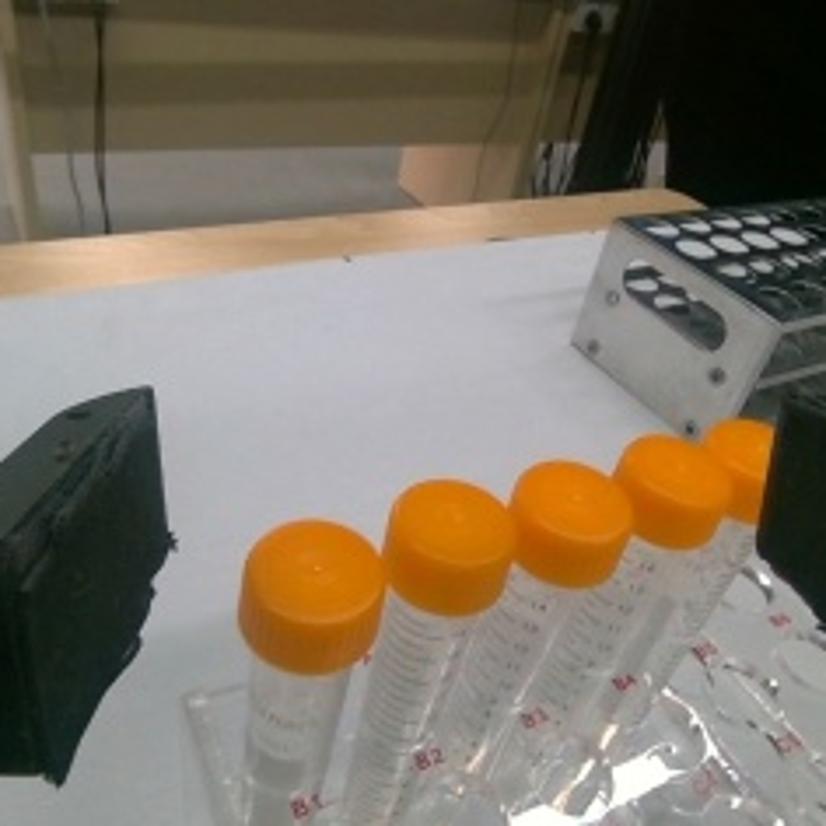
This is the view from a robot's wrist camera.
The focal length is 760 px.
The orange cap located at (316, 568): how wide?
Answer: 2.0 centimeters
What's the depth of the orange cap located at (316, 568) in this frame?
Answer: 10.9 centimeters
